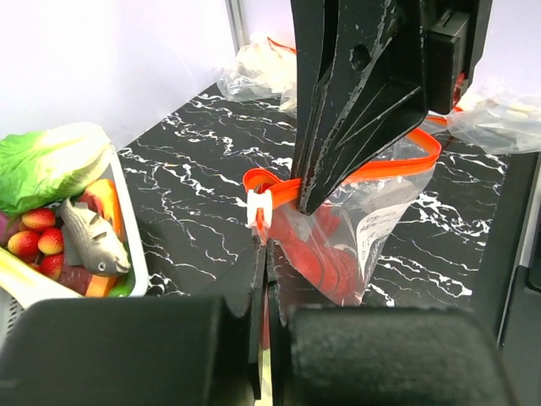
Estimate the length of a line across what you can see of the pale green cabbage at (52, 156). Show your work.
Physical size ≈ 9.9 cm
Endpoints: (48, 130), (60, 199)
Size in the image = √((60 - 48)² + (199 - 130)²) = 70 px
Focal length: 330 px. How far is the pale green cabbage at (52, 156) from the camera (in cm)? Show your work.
Distance from the camera = focal length · physical size / size in the image = 330 · 9.9 / 70 = 46.7 cm
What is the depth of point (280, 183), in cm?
16.0
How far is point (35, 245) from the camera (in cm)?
46.4
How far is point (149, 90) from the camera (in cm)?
73.7
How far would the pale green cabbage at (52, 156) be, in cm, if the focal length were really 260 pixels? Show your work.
Distance from the camera = focal length · physical size / size in the image = 260 · 9.9 / 70 = 36.8 cm
